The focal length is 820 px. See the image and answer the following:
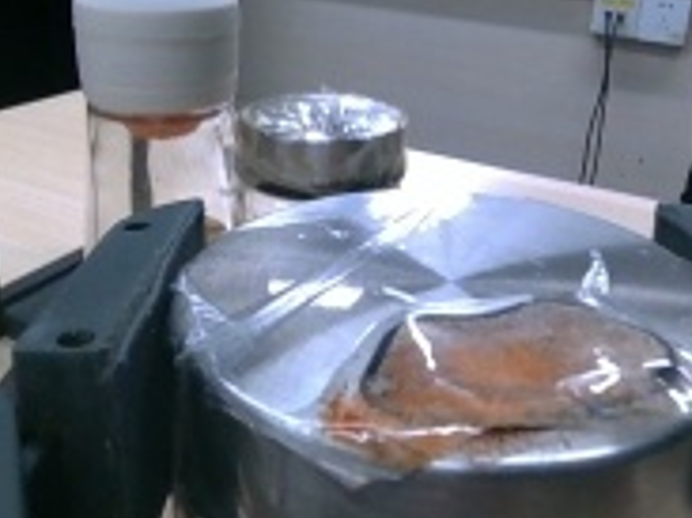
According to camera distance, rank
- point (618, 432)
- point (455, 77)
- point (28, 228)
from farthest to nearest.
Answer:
point (455, 77), point (28, 228), point (618, 432)

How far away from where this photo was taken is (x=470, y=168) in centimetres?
61.4

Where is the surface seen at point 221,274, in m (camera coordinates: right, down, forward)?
(-0.013, 0.001, 0.087)

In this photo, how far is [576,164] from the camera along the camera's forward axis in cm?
164.2

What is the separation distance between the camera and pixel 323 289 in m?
0.084

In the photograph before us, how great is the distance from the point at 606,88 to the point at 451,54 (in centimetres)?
31.9

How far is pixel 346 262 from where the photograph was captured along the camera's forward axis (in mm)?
89

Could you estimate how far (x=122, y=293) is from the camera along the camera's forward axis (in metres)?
0.080

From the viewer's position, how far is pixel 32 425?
0.232ft

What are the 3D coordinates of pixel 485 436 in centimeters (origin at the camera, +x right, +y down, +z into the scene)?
(1.1, 1.4, 6.4)

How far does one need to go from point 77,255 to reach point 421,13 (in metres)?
1.389

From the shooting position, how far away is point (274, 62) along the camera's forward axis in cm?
187.7

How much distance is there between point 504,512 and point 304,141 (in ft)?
0.637

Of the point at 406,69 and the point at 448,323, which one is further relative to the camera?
the point at 406,69

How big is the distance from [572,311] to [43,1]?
69.12 inches

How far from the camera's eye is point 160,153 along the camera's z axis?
0.284m

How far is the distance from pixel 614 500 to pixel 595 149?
5.371ft

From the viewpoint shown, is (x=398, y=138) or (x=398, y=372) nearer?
(x=398, y=372)

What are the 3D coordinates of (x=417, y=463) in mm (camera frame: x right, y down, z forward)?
(5, 15, 62)

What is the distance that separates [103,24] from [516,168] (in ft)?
4.957

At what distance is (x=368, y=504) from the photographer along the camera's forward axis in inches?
2.48

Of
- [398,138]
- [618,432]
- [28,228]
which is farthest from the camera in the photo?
[28,228]

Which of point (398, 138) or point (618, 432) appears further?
point (398, 138)
